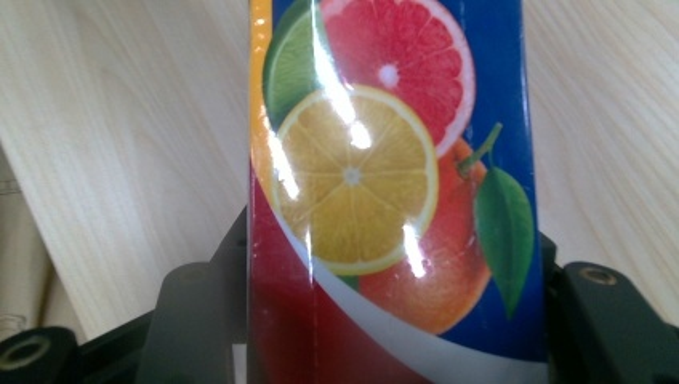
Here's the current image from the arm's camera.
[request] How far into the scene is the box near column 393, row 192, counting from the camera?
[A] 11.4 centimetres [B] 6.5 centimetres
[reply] [B]
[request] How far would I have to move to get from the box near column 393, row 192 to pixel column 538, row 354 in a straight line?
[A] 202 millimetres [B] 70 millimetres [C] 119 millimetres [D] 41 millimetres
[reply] [D]
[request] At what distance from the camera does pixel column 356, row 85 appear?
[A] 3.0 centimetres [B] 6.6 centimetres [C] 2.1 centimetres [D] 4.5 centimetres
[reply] [B]
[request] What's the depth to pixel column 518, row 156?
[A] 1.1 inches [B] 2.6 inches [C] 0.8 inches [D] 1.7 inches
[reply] [B]
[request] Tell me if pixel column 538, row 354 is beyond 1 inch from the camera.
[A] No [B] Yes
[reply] [B]
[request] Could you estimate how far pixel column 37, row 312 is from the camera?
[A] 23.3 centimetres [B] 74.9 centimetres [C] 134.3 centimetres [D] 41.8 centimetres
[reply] [A]
